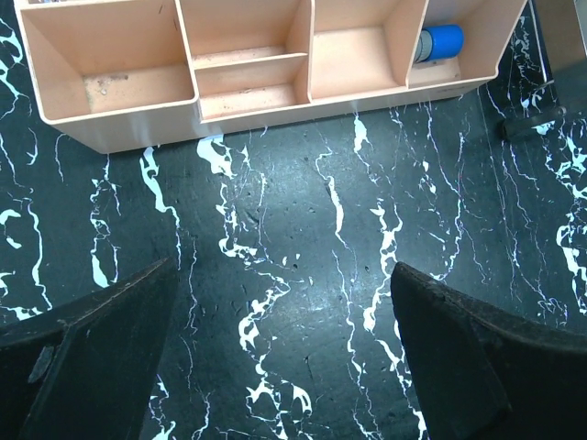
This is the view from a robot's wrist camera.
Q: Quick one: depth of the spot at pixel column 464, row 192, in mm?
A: Estimated at 332 mm.
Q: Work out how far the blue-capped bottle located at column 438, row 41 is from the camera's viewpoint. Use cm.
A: Its depth is about 29.6 cm.
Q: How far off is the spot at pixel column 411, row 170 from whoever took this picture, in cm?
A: The depth is 32.3 cm.
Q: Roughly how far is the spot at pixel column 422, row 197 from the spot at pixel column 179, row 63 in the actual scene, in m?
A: Roughly 0.235 m.
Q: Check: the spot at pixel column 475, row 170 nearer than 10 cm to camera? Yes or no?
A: no
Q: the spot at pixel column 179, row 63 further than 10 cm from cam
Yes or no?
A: yes
